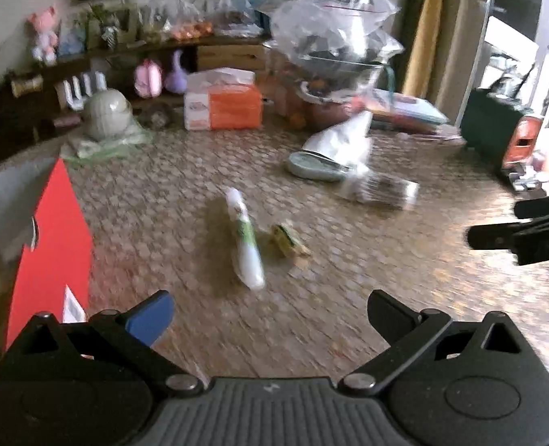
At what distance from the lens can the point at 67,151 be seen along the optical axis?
1.347ft

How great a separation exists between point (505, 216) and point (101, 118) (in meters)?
0.672

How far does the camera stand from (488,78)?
1.323 meters

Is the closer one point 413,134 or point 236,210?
point 236,210

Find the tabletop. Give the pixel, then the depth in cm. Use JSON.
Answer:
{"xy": [355, 275], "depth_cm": 28.6}

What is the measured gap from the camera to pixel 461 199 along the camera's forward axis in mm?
410

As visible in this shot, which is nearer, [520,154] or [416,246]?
[416,246]

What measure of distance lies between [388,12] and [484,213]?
0.331 meters

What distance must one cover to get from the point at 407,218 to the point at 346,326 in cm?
18.4

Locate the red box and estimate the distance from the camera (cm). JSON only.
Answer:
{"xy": [51, 242], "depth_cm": 17.9}

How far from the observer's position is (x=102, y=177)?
376 millimetres

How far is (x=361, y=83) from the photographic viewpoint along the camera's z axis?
18.13 inches

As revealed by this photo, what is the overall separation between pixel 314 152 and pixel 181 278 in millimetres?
273

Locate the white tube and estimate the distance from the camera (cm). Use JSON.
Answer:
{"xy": [244, 240], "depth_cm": 28.6}

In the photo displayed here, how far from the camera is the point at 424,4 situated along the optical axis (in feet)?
3.701

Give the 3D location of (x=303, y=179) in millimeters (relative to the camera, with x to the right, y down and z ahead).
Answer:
(39, -59, 405)

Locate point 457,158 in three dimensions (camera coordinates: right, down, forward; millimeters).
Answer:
(368, -128, 519)

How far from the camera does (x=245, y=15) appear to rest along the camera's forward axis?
4.599 ft

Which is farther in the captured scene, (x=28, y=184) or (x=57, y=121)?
(x=57, y=121)

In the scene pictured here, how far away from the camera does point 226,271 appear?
0.277m
